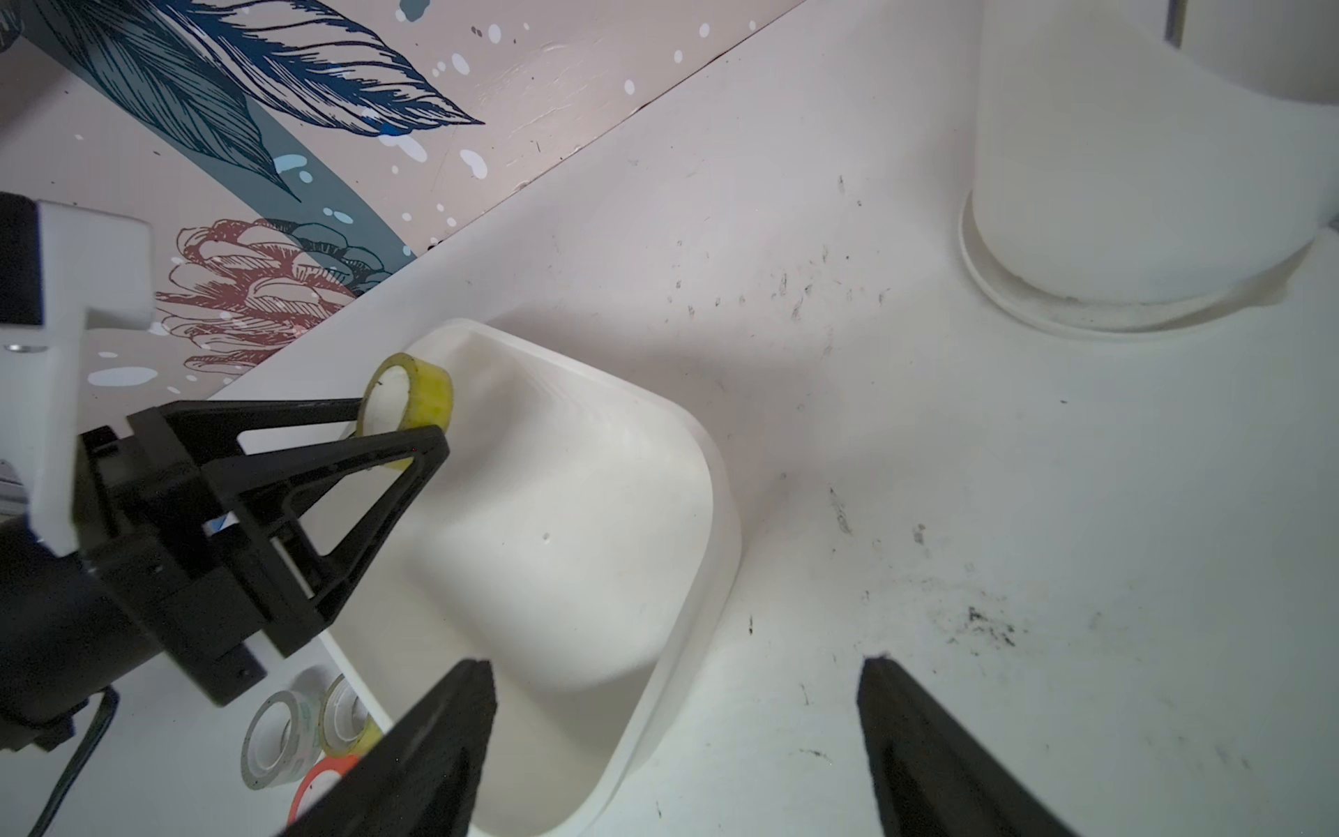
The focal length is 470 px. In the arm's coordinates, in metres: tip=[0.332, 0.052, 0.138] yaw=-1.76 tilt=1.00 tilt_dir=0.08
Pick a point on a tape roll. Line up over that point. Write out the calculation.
Tape roll: at (281, 745)
Going straight down, the gripper lands at: (786, 682)
Offset right in the picture ≈ -0.308 m
Offset up in the picture ≈ -0.036 m
Picture right, in the arm's axes = (cos(yaw), sin(yaw)) = (cos(-1.76), sin(-1.76)) = (-0.188, -0.982)
Picture up, in the arm's axes = (-sin(yaw), cos(yaw)) = (0.982, -0.188)
Move = offset right · picture right + offset up · picture up = -0.308 · (-0.188, -0.982) + (-0.036) · (0.982, -0.188) = (0.023, 0.309) m
Target = tip + move = (0.332, 0.052) + (0.023, 0.309) = (0.355, 0.361) m
Length of the move = √(0.023² + 0.309²) = 0.310 m
Already lined up (within 0.02 m)? 0.310 ≥ 0.02, so no
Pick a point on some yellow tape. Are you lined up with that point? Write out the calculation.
Yellow tape: at (429, 402)
Going straight down, the gripper lands at: (786, 682)
Offset right in the picture ≈ -0.133 m
Offset up in the picture ≈ 0.103 m
Picture right, in the arm's axes = (cos(yaw), sin(yaw)) = (cos(-1.76), sin(-1.76)) = (-0.188, -0.982)
Picture up, in the arm's axes = (-sin(yaw), cos(yaw)) = (0.982, -0.188)
Move = offset right · picture right + offset up · picture up = -0.133 · (-0.188, -0.982) + 0.103 · (0.982, -0.188) = (0.126, 0.111) m
Target = tip + move = (0.332, 0.052) + (0.126, 0.111) = (0.458, 0.163) m
Length of the move = √(0.126² + 0.111²) = 0.168 m
Lined up (within 0.02 m)? 0.168 ≥ 0.02, so no
